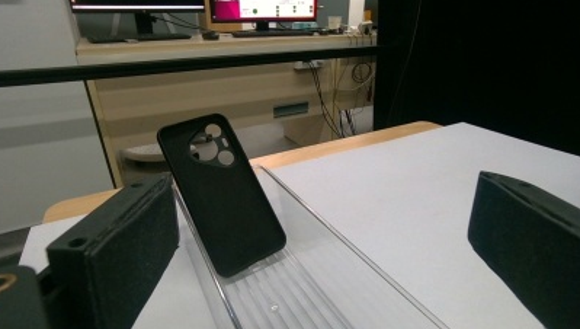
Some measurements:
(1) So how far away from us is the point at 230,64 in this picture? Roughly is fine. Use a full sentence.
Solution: The distance from the camera to the point at 230,64 comes out to 1.12 meters.
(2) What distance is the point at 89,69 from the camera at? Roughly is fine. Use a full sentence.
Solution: From where the picture was taken, the point at 89,69 is about 0.93 meters away.
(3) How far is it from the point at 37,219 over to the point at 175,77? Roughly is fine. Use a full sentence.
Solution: The distance of the point at 37,219 from the point at 175,77 is about 0.81 meters.
